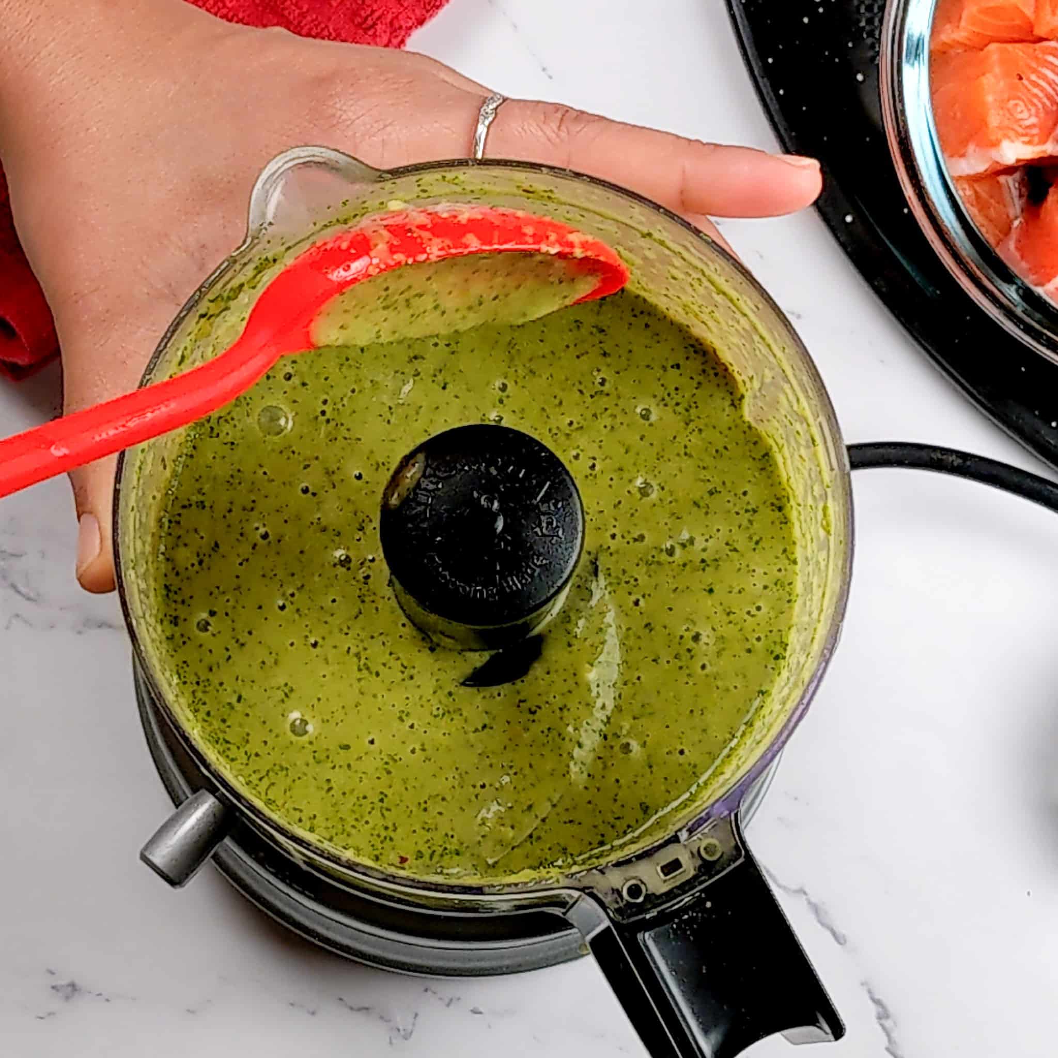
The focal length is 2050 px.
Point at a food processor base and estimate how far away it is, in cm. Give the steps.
Position in the image: (371, 914)
Edge pixels: (165, 787), (562, 962)
Size in pixels = √((562 − 165)² + (962 − 787)²) = 434 px
True size ≈ 9.7 cm
Distance = focal length × true size / size in pixels = 2050 × 9.7 / 434 = 45.8 cm
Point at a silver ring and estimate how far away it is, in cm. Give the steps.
Position in the image: (486, 122)
Edge pixels: (474, 157), (496, 92)
Size in pixels = √((496 − 474)² + (157 − 92)²) = 69 px
True size ≈ 1.6 cm
Distance = focal length × true size / size in pixels = 2050 × 1.6 / 69 = 47.5 cm
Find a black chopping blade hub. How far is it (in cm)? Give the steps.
Position in the image: (482, 538)
Edge pixels: (478, 423), (487, 684)
Size in pixels = √((487 − 478)² + (684 − 423)²) = 261 px
True size ≈ 5.0 cm
Distance = focal length × true size / size in pixels = 2050 × 5.0 / 261 = 39.3 cm
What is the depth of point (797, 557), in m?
0.428
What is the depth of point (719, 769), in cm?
41.7
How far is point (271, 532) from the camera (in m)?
0.420
